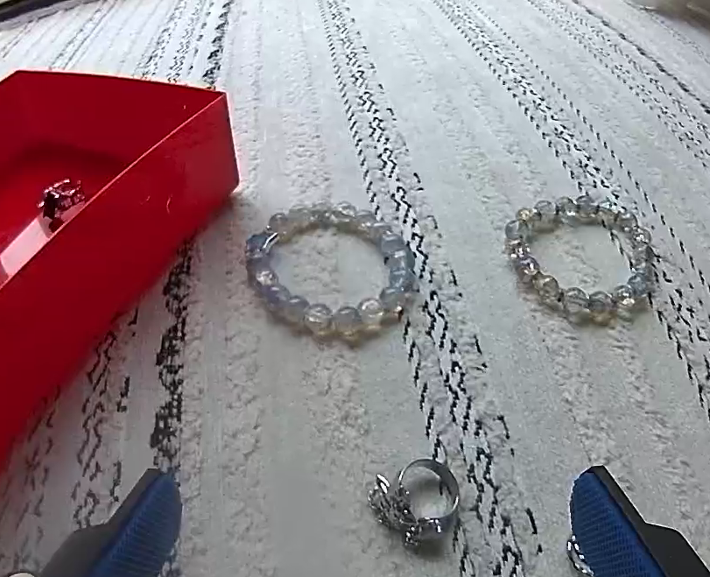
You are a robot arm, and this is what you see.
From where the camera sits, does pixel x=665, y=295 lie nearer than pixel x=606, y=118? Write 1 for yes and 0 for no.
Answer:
1
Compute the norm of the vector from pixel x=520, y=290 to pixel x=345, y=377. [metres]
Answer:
0.079
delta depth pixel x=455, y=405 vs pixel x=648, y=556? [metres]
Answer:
0.100
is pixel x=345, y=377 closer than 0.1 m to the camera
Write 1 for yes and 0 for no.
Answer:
0
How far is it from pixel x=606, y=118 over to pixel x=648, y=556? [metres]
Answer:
0.298
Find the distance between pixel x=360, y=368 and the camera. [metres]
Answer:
0.183
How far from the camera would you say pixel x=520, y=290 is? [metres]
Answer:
0.206
